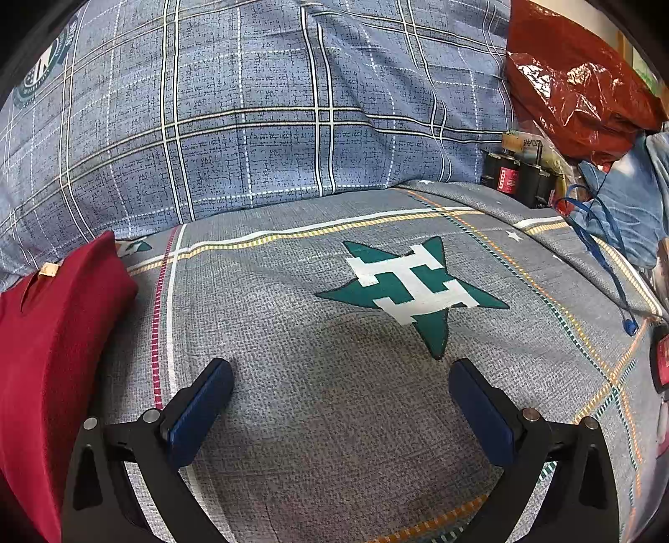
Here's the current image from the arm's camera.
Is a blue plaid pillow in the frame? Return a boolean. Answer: true
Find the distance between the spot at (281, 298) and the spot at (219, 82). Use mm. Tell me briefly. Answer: Estimated: 220 mm.
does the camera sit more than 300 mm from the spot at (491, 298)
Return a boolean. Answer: false
